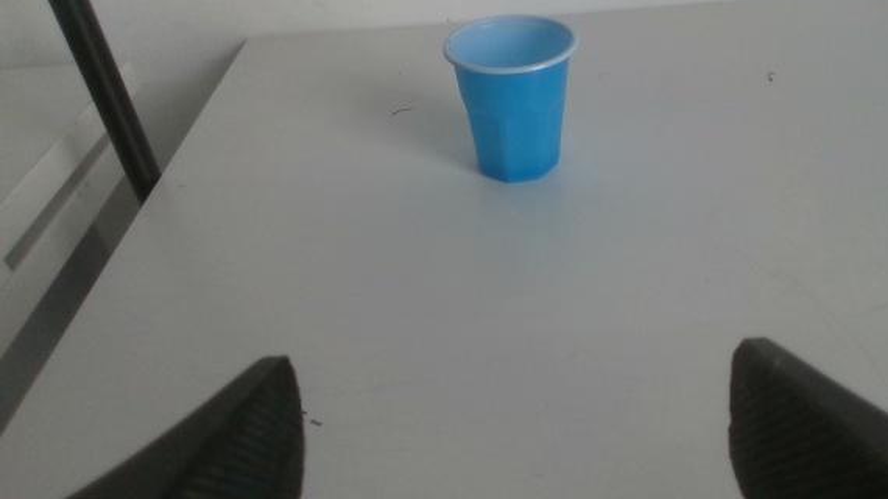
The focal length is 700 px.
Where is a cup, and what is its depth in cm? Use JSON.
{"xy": [513, 99], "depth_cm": 36.4}
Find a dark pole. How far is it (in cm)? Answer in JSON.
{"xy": [94, 69], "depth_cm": 40.2}
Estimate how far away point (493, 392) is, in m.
0.285
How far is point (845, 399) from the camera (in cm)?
9.3
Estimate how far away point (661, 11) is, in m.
0.617
